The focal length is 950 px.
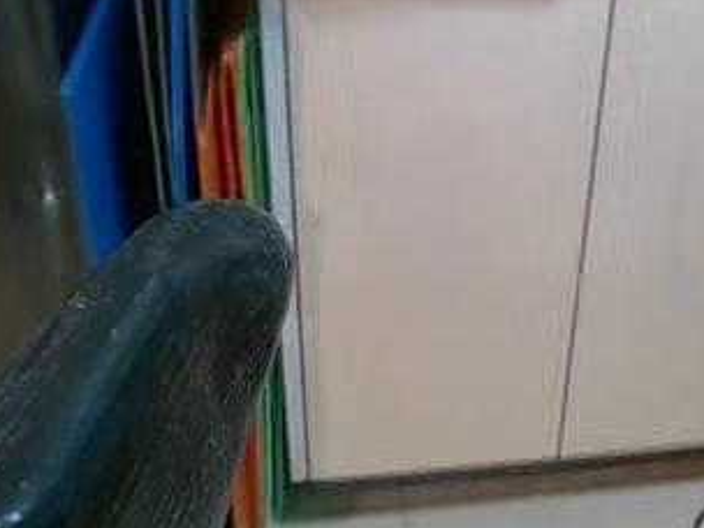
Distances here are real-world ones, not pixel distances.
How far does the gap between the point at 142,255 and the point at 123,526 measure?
0.080ft

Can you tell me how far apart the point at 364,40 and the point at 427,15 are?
59 mm

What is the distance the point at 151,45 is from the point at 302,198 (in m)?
0.235

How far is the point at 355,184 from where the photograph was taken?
2.984 feet

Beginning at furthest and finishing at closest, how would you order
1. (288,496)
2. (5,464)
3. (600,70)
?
(288,496), (600,70), (5,464)

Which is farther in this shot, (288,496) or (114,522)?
(288,496)

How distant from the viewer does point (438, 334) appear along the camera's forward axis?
3.326ft

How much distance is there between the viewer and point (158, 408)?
7.5 cm

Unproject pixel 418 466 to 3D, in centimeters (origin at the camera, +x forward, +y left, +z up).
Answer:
(112.6, -7.8, -23.1)

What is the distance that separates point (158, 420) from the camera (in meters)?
0.075

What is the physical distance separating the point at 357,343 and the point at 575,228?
0.841 ft

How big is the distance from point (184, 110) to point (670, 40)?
437 mm

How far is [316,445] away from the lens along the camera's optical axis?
1.096m

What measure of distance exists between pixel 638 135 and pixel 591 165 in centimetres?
5.4

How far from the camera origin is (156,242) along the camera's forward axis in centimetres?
8.9

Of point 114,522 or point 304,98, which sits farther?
point 304,98

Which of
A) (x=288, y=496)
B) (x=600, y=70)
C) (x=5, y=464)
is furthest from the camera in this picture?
(x=288, y=496)

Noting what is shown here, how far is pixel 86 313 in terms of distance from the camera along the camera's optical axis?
0.257 feet

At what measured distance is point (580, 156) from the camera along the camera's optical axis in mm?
899

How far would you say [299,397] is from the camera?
41.44 inches

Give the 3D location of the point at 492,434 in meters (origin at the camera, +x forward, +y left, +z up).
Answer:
(1.103, -0.161, -0.194)

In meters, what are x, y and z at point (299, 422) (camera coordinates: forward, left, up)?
(1.075, 0.052, -0.169)
